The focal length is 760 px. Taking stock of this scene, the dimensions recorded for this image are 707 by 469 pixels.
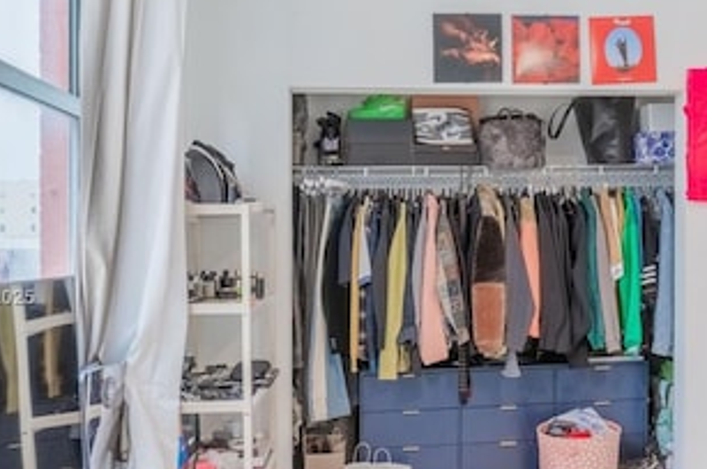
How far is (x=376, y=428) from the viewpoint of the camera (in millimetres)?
3679

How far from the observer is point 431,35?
10.9 feet

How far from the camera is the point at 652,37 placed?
3311 millimetres

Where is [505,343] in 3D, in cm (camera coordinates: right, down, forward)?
(70, 50, 341)

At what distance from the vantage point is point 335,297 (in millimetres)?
3472

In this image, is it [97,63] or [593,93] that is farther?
[593,93]

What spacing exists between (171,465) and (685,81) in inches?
104

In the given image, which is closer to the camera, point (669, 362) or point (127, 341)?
point (127, 341)

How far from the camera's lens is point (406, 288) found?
3421 millimetres

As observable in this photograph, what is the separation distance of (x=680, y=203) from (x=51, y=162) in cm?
252

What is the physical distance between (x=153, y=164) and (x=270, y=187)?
3.36 ft

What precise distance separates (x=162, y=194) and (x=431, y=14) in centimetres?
162

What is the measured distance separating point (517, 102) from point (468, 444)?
69.1 inches

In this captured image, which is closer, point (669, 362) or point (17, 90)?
point (17, 90)

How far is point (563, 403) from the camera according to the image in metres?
3.67

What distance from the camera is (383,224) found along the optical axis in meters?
3.47

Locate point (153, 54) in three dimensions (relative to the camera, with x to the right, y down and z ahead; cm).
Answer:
(-55, -50, 232)

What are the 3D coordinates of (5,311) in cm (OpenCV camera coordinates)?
(-66, 16, 160)

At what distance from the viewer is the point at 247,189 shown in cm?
328

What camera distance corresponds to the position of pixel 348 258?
11.3ft

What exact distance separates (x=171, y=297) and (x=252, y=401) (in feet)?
1.56
